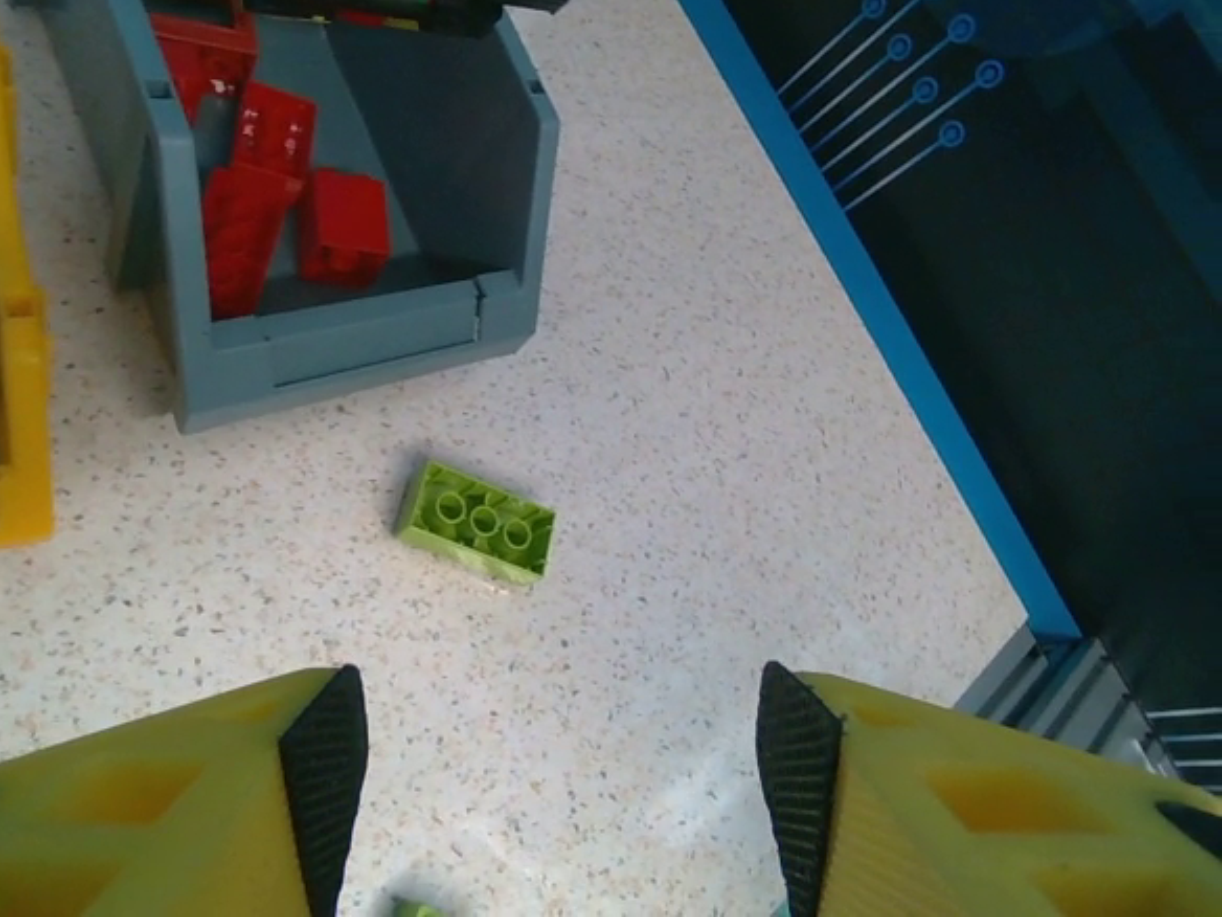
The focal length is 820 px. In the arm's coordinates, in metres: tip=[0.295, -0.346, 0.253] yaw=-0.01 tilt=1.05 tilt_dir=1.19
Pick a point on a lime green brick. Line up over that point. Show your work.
Lime green brick: pixel (480, 520)
Where the gripper would land: (198, 783)
Error right in the image ≈ 0.094 m
Error up in the image ≈ 0.108 m
Image right, in the arm's axes = (cos(yaw), sin(yaw)) = (cos(-0.01), sin(-0.01)) = (1.000, -0.010)
Image up, in the arm's axes = (-sin(yaw), cos(yaw)) = (0.010, 1.000)
Move = error right * image right + error up * image up = 0.094 * (1.000, -0.010) + 0.108 * (0.010, 1.000) = (0.095, 0.107) m
New position = tip + move = (0.295, -0.346) + (0.095, 0.107) = (0.390, -0.239) m
Distance to move = sqrt(0.095^2 + 0.107^2) = 0.143 m
Lined up to begin with (within 0.02 m)? 0.143 >= 0.02, so no
